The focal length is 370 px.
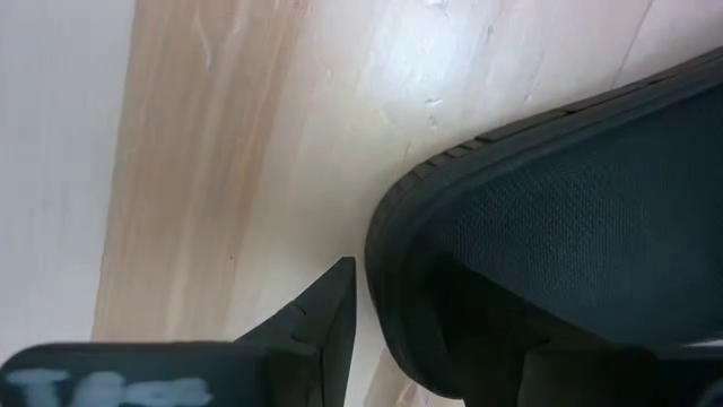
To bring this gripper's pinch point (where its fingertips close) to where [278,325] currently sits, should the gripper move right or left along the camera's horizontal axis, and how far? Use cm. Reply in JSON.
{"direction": "left", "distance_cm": 2.5}

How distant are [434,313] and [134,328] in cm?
7.6

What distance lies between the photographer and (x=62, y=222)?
0.256ft

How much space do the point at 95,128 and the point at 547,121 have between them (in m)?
0.10

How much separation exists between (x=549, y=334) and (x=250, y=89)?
7.5cm

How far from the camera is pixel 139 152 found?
77 millimetres

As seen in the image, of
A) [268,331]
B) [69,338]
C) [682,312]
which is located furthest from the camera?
[682,312]

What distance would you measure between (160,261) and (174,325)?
18 millimetres

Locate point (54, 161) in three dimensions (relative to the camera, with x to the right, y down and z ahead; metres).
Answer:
(-0.063, -0.009, 0.074)

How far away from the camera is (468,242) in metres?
0.09

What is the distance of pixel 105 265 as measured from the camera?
83mm

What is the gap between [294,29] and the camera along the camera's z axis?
0.08m

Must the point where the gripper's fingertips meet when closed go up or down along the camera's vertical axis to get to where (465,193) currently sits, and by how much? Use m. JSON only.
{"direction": "up", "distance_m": 0.021}

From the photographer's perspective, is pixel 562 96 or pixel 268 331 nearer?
pixel 268 331

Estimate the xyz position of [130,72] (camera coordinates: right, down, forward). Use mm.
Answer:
(-46, -26, 72)

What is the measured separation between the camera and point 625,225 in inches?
3.86

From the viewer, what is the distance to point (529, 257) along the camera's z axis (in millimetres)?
97

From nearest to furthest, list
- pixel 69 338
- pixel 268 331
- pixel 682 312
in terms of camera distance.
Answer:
1. pixel 268 331
2. pixel 69 338
3. pixel 682 312

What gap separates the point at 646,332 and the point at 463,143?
0.09m

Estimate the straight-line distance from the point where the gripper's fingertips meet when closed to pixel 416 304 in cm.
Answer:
1.6

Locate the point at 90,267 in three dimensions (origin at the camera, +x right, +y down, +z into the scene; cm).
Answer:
(-6.2, 1.4, 8.2)

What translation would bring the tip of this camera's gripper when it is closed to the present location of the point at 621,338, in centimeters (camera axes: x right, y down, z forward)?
(7.1, 2.3, 0.4)

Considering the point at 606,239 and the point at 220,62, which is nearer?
the point at 220,62

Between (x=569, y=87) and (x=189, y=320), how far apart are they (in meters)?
0.12

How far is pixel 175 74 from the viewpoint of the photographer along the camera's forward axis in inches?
2.92

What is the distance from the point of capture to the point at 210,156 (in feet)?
0.27
